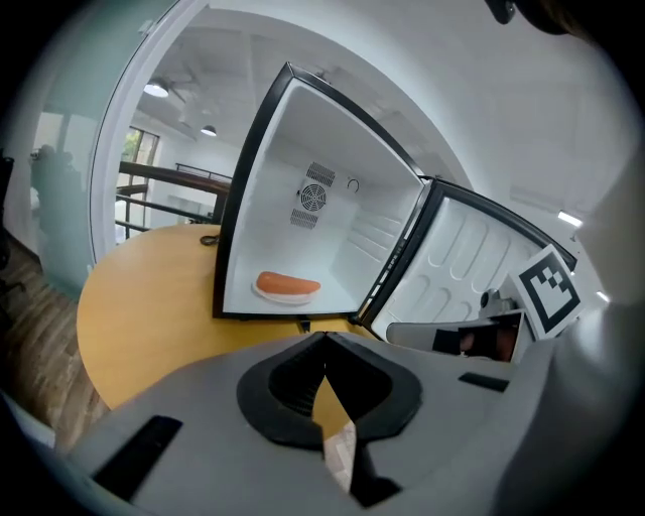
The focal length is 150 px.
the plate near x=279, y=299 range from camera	340 mm
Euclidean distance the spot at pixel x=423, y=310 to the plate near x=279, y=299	354 mm
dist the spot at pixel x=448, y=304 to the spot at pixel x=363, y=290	238 mm
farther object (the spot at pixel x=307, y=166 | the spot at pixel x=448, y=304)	the spot at pixel x=307, y=166
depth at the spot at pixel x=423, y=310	327 mm
